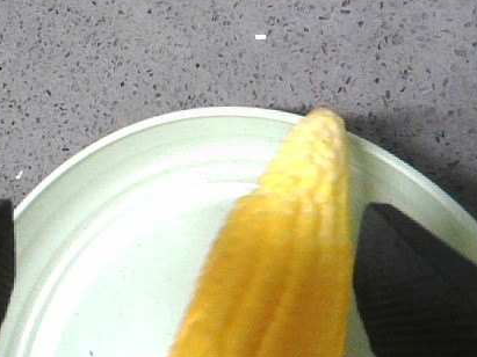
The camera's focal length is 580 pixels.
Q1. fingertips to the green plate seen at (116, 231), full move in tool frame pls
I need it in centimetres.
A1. Move the gripper 2.7 cm left, 5.4 cm down and 8.6 cm forward.

